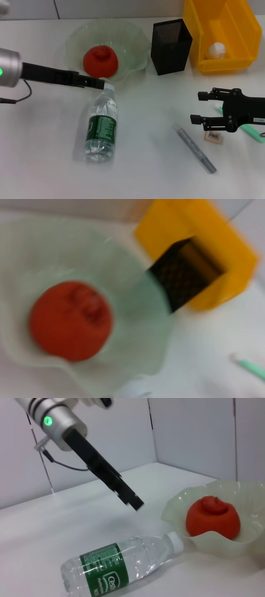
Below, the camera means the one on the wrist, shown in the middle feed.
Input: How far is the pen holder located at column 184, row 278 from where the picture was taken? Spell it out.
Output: Thirty-six centimetres.
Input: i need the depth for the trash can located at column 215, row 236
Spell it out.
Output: Fifty-two centimetres.
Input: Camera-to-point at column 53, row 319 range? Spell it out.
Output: Twenty-four centimetres.
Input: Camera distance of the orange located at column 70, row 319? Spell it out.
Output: Twenty-five centimetres.
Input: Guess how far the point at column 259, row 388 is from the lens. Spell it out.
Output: Forty-seven centimetres.
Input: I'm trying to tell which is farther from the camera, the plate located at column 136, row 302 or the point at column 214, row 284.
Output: The point at column 214, row 284.
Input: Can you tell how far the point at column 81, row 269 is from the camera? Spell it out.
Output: Thirty-seven centimetres.
